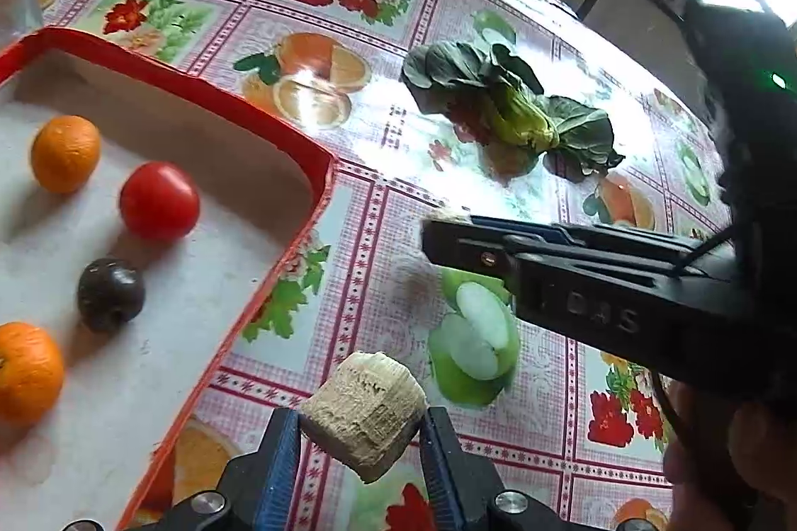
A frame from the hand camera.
Looking at the rough beige chunk at pixel 362,416, how wide is it? (Unit: centimeters) Digits only.
2.8
Is it the red-rimmed white tray or the rough beige chunk at pixel 362,416 that's closer to the camera?
rough beige chunk
